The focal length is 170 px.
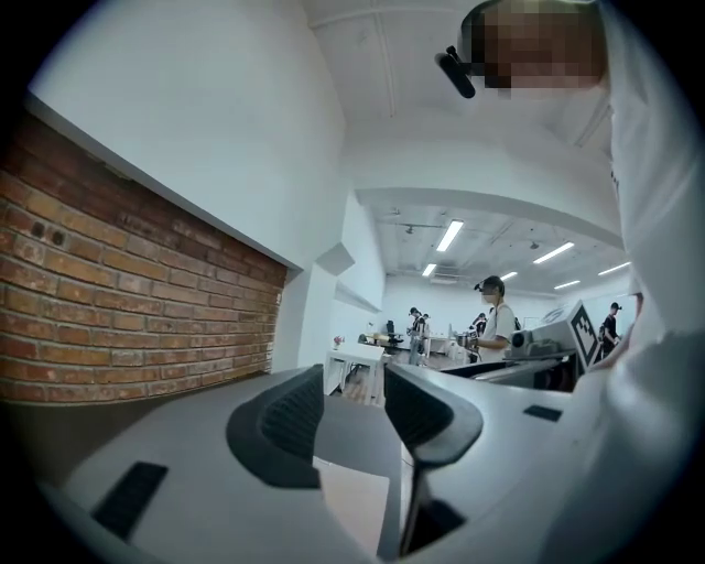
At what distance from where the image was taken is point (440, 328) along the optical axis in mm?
4611

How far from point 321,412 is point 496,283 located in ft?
5.031

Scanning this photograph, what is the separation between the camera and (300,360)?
36.56 inches

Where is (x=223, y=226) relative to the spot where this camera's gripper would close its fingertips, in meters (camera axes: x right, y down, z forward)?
(-0.489, -0.266, 0.392)

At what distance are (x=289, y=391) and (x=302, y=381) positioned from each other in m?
0.013

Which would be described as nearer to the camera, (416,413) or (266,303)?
(416,413)

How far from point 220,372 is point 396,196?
1.589 meters

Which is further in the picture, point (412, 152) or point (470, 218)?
point (470, 218)

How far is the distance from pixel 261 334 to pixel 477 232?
3953 millimetres

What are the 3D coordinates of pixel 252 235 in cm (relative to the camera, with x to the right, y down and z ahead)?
(-41.3, -20.0, 60.6)

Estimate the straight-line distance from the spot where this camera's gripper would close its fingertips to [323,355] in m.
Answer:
1.244

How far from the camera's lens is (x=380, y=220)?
3.175 meters

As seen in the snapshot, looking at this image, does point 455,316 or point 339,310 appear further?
point 455,316

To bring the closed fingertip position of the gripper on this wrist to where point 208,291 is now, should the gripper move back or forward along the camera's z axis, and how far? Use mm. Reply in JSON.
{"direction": "forward", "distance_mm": 444}

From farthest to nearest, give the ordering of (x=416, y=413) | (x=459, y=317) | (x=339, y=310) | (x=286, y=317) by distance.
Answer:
1. (x=459, y=317)
2. (x=339, y=310)
3. (x=286, y=317)
4. (x=416, y=413)

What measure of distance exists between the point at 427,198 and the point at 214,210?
4.419 ft

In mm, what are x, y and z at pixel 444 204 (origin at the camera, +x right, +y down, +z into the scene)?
(738, -647, 1173)

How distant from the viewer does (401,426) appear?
7.3cm

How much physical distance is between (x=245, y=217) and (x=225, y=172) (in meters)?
0.184

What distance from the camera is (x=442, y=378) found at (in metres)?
0.072

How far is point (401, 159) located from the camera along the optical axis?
1162 mm

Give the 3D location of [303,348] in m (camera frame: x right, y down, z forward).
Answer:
(-0.307, 0.399, 0.958)

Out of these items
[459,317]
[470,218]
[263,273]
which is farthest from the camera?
[459,317]

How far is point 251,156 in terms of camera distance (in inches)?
20.05

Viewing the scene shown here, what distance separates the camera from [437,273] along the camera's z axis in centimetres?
462.5

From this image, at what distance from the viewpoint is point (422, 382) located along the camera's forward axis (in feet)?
0.233

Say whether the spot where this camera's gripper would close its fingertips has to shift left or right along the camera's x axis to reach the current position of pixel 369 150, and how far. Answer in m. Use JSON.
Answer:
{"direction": "right", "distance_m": 0.137}
